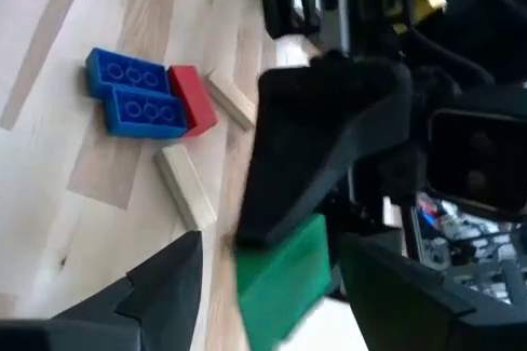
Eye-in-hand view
1. Would the camera flash's light be stronger by the time it reached the green block at (284, 272) than at the red block at (188, 89)?
Options: no | yes
yes
2. To slide the green block at (284, 272) horizontally in the image until it touches the red block at (188, 89), which way does the green block at (284, 272) move, left or right?
Options: right | left
left
3. After swapping the positions of the green block at (284, 272) and the red block at (188, 89) in an editor, which side of the green block at (284, 272) is the red block at (188, 89) on, left or right?
Options: left | right
right
4. A rope from the camera is just long enough to reach the green block at (284, 272). Would it reach the red block at (188, 89) too?
Options: yes | no
no
5. If the image is revealed gradually from the bottom up, which of the red block at (188, 89) or the green block at (284, 272) appears last?
Options: the red block | the green block
the red block
